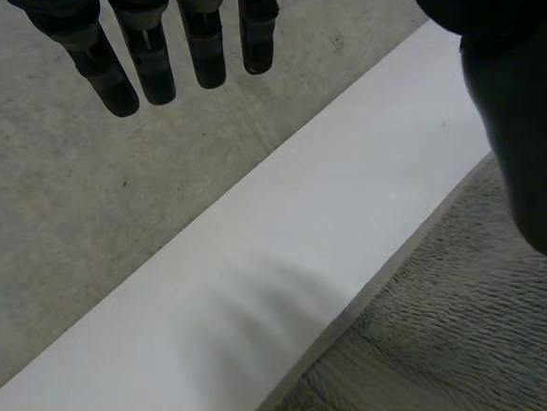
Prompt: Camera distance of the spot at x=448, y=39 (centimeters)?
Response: around 57.3 cm

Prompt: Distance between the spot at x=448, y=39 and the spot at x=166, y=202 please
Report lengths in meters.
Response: around 0.494 m

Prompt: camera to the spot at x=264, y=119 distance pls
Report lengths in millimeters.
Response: around 580 mm

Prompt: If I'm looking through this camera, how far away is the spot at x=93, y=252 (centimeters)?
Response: around 47.6 cm

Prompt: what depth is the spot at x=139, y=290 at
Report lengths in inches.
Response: around 17.5 in

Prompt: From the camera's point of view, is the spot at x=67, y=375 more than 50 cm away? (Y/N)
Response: N

